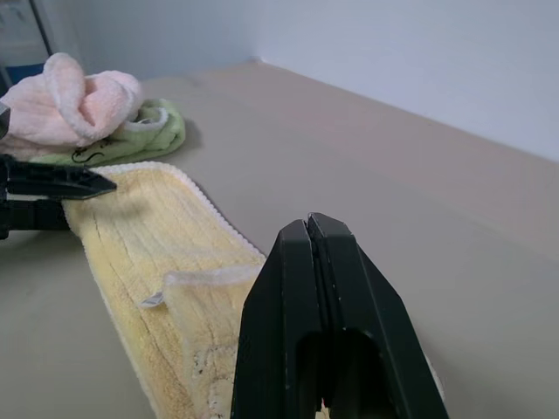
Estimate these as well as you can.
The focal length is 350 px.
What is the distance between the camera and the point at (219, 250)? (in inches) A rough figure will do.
The point at (219, 250) has a depth from the camera of 11 inches.
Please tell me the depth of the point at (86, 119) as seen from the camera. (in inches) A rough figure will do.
The point at (86, 119) sits 14 inches from the camera.
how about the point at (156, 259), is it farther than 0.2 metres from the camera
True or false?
True
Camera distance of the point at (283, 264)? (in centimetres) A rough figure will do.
The depth of the point at (283, 264) is 7 centimetres.
